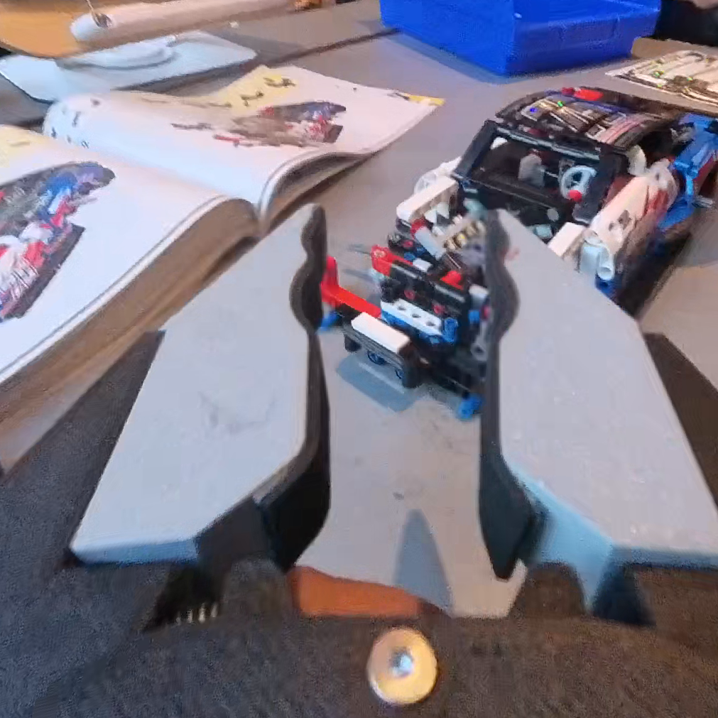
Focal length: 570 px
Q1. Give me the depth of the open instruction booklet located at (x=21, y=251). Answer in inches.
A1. It's 11.3 inches away.

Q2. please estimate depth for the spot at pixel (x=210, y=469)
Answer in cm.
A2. I'd say 7.6 centimeters.

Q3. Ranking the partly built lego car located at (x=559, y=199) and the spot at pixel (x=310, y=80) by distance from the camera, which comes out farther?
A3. That would be the spot at pixel (x=310, y=80).

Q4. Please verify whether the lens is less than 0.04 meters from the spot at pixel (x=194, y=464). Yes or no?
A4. no

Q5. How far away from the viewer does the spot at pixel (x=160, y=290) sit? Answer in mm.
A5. It's about 277 millimeters away.

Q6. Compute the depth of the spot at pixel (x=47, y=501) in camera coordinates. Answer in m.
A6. 0.074 meters.

